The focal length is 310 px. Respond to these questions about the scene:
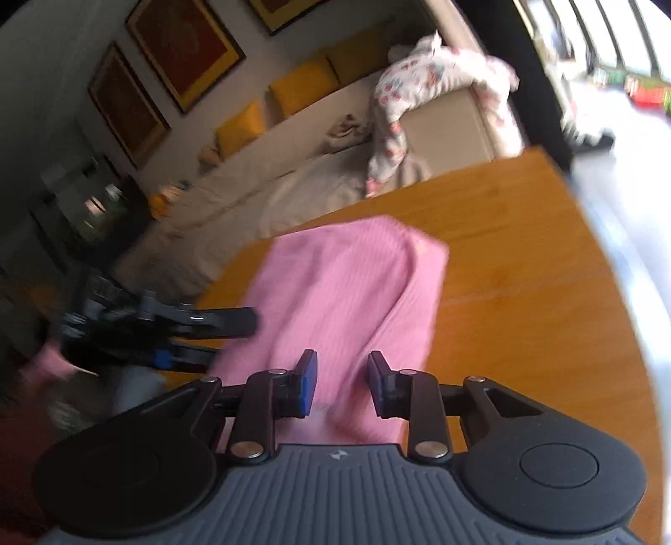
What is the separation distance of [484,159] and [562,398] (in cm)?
78.8

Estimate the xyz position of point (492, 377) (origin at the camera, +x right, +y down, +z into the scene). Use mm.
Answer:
(90, 55, 164)

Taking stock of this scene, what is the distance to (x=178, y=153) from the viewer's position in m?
2.06

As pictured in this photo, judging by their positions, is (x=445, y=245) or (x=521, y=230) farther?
(x=445, y=245)

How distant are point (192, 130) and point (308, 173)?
133.4 centimetres

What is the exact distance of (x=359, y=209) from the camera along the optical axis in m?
0.47

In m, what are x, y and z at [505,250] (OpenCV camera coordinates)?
(0.139, -0.029, 0.236)

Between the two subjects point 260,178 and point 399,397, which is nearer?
point 399,397

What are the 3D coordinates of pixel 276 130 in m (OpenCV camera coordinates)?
(-0.352, -0.861, 1.562)

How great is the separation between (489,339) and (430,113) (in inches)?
28.00

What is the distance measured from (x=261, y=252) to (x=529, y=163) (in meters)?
0.46

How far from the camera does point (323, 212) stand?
1004 millimetres

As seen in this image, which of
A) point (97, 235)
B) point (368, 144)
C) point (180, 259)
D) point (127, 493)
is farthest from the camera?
point (97, 235)

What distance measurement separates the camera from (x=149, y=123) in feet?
6.35

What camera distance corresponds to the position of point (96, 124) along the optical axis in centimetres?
205.4

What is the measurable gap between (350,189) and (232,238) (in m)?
0.62

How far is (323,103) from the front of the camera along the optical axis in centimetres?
137.7

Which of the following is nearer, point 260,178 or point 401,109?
point 401,109

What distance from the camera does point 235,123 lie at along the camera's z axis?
1711 mm

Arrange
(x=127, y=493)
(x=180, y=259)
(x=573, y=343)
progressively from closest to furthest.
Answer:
(x=127, y=493)
(x=573, y=343)
(x=180, y=259)

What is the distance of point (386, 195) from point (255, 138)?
5.104ft

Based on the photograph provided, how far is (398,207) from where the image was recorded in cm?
40.5

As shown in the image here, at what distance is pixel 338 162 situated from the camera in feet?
3.74
